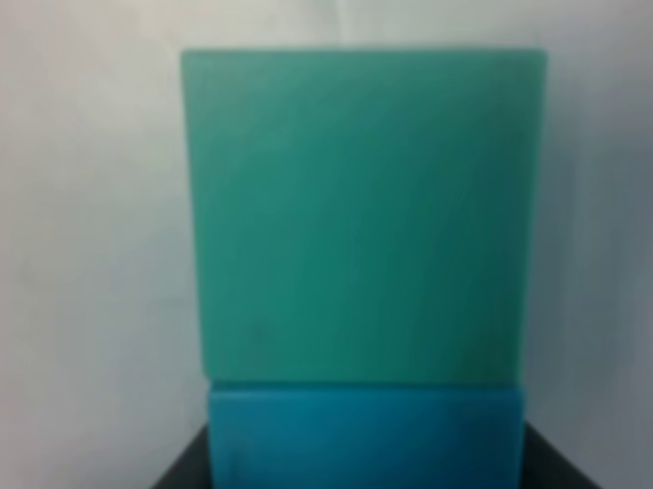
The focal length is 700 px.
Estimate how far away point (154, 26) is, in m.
0.106
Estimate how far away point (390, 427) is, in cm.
10.1
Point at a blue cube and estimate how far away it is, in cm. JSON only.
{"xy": [362, 458], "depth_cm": 10.2}
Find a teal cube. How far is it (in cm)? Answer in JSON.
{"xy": [360, 212], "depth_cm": 9.2}
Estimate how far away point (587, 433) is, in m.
0.108
